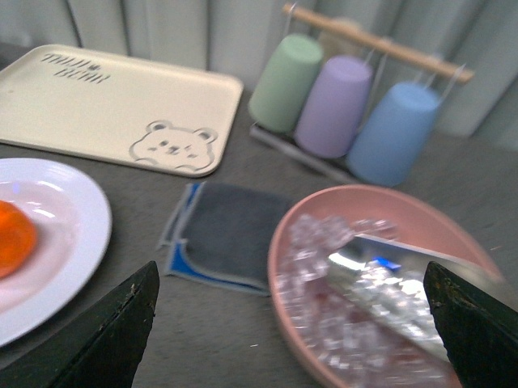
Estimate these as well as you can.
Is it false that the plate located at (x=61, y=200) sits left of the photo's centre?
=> no
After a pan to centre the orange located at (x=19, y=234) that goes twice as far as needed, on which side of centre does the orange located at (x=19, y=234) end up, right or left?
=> right
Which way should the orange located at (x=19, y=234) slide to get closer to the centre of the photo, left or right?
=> right
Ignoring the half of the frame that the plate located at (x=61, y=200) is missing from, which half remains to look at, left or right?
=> left
